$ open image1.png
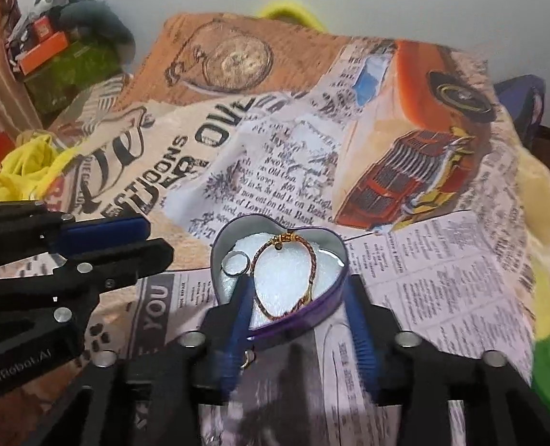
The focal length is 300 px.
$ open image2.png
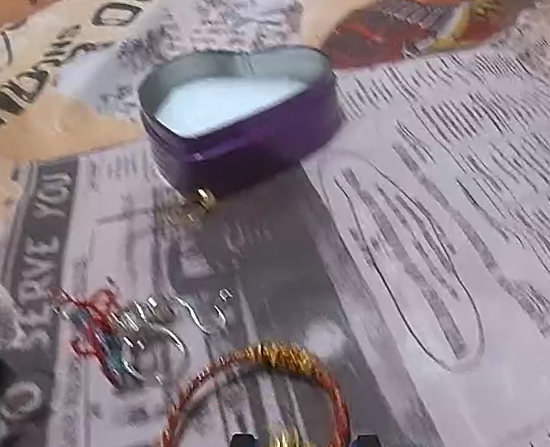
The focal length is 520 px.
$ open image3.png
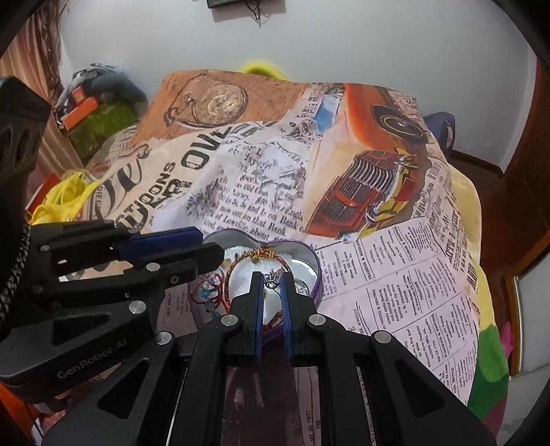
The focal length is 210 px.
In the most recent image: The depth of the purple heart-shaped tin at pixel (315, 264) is 14.4 centimetres.
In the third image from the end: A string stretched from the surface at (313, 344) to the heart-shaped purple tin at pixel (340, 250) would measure 6.9 centimetres.
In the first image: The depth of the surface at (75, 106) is 90.3 centimetres.
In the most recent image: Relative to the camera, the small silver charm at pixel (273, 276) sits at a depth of 15.0 centimetres.
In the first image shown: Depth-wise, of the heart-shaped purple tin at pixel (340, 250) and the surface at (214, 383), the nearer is the surface at (214, 383).
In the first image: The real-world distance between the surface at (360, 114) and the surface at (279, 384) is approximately 37.7 centimetres.
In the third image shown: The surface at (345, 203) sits 20.9 centimetres from the camera.
